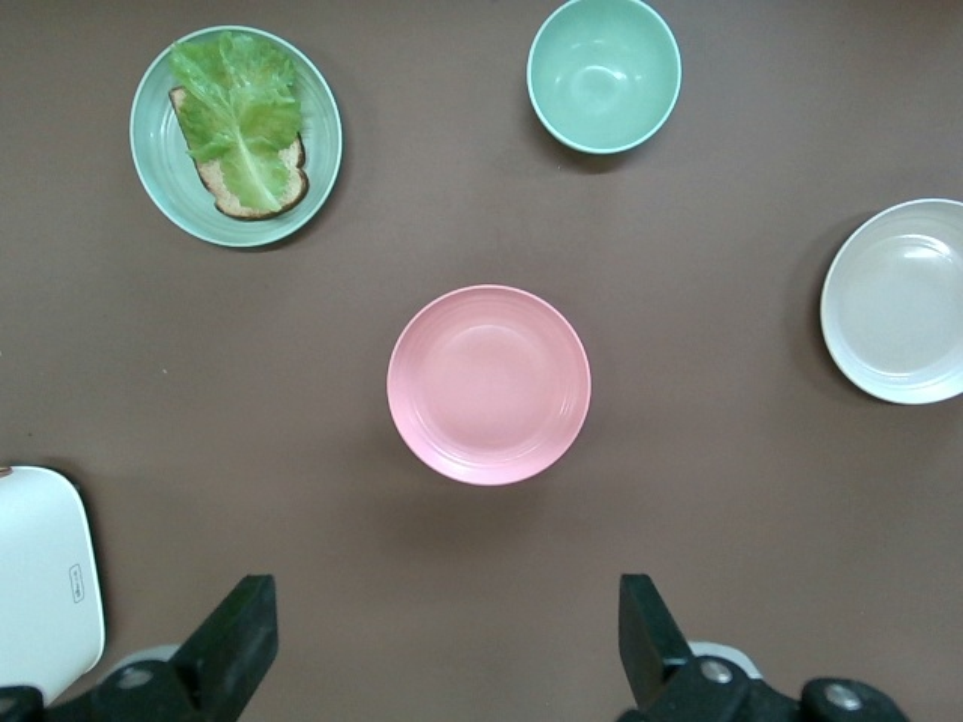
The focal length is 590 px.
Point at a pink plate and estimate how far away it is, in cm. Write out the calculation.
Position in the image: (488, 384)
Edge pixels: (387, 385), (592, 385)
Span in pixels = 592 - 387 = 205 px
Physical span ≈ 19.9 cm
Distance = focal length * physical span / span in pixels = 590 * 19.9 / 205 = 57.3 cm
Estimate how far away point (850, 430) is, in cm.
59.1
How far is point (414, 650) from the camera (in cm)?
62.7
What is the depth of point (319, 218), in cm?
57.3
